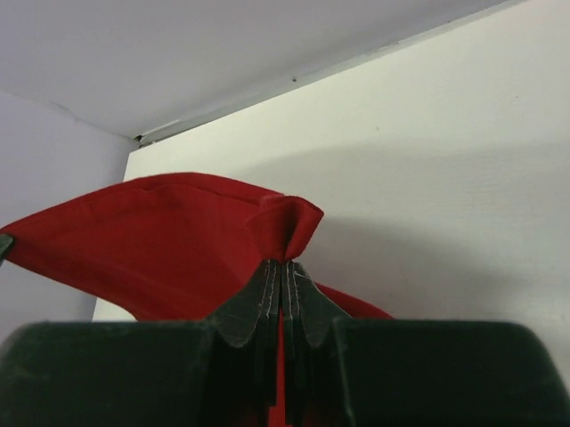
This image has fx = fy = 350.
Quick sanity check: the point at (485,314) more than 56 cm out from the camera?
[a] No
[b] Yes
a
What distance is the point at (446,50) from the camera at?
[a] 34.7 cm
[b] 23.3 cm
a
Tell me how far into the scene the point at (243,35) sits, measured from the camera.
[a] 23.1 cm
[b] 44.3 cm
b
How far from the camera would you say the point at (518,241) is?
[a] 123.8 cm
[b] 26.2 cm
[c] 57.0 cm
b
